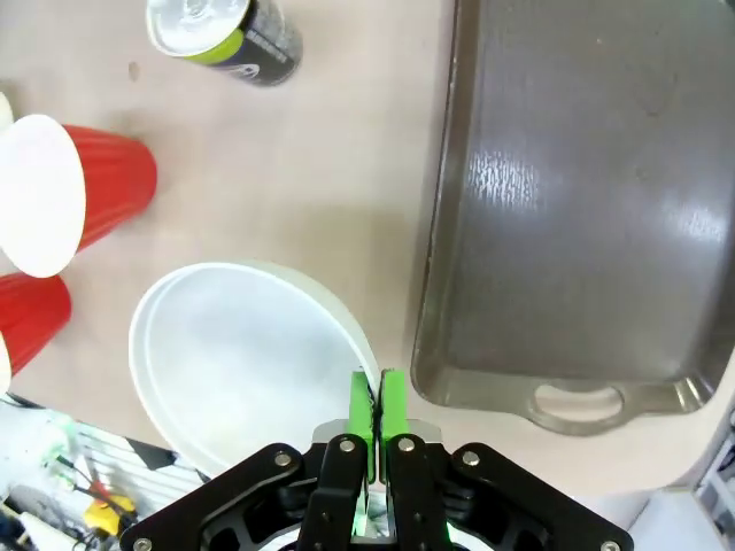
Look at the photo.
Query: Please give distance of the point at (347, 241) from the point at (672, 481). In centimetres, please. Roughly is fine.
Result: 44 centimetres
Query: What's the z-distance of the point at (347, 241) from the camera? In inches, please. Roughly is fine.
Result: 11 inches
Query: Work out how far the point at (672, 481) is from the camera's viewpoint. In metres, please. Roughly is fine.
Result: 0.35 metres
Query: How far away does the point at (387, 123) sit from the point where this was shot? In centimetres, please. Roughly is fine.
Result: 26 centimetres
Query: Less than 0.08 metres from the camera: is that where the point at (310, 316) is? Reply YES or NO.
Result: NO
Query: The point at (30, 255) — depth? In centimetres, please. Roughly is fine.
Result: 19 centimetres
